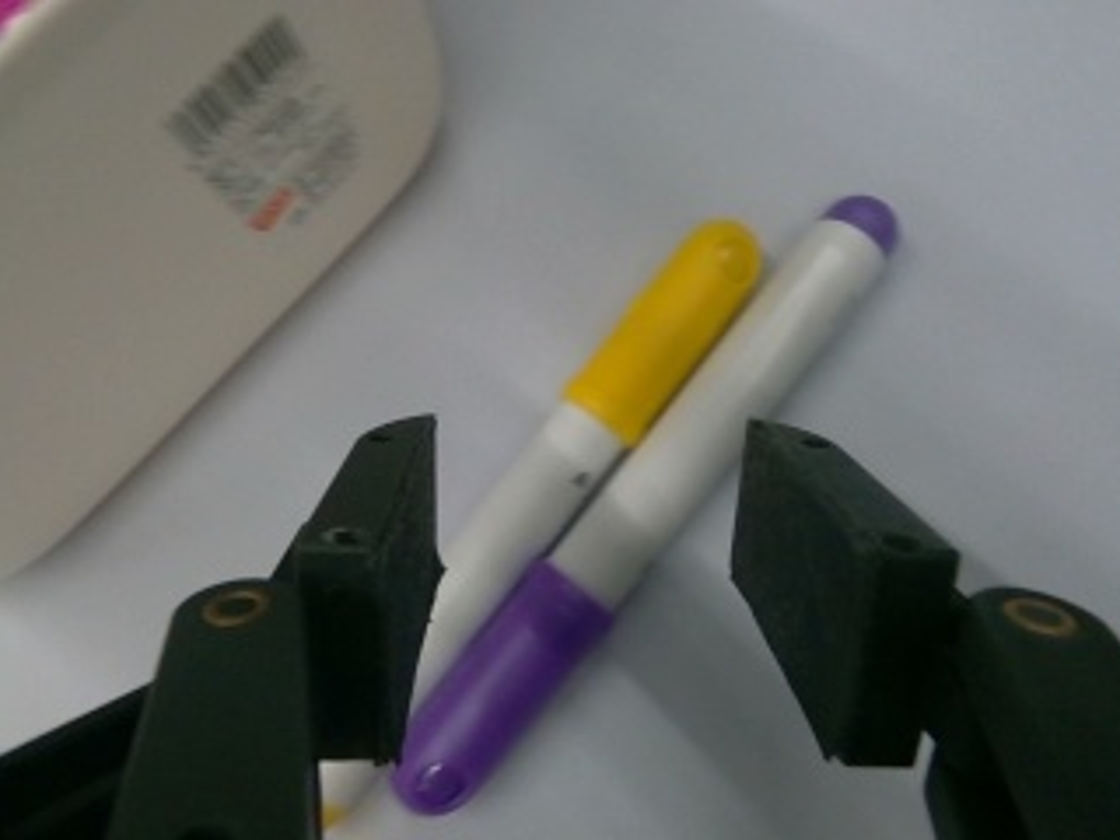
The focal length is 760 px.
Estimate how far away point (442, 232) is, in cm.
17.1
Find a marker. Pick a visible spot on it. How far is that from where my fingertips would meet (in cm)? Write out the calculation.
Where the fingertips would meet: at (575, 465), depth ≈ 11.2 cm
Marker: at (547, 624), depth ≈ 12.8 cm
Ahead = object depth − fingertip depth = 12.8 − 11.2 = 1.6 cm
Right of the fingertips ≈ -0.3 cm
Down from the fingertips ≈ 2.8 cm
Distance = √(ahead² + right² + down²) = √(1.6² + (-0.3)² + 2.8²) = 3.2 cm
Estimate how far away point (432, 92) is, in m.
0.156
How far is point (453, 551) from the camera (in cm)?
13.7
